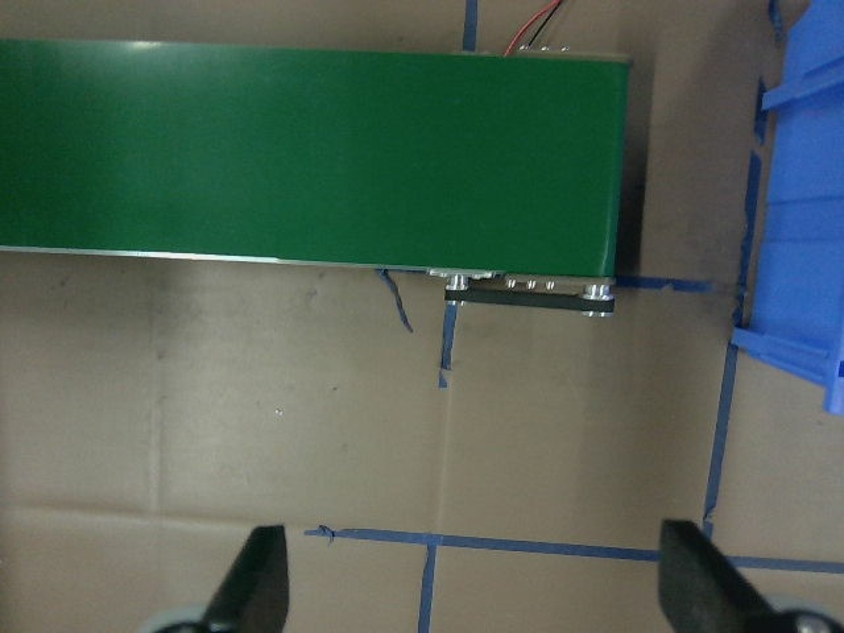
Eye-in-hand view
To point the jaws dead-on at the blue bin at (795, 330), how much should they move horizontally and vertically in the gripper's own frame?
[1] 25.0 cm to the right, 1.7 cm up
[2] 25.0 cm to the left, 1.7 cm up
[1]
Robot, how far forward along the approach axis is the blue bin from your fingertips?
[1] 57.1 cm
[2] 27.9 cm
[2]
